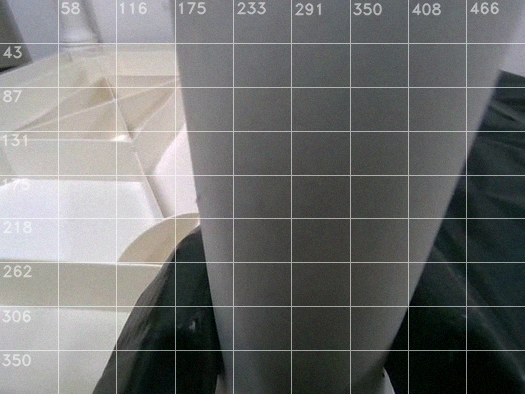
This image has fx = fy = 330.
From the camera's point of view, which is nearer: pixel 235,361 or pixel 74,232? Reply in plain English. Pixel 235,361, it seems.
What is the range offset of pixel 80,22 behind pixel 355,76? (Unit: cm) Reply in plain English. It's 45.4 centimeters farther away.
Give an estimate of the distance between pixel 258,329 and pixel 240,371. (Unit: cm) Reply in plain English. My estimate is 1.3 centimeters.
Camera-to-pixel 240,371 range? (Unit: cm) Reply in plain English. Close to 6.3 centimeters.
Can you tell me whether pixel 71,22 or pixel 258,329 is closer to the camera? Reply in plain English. That's pixel 258,329.
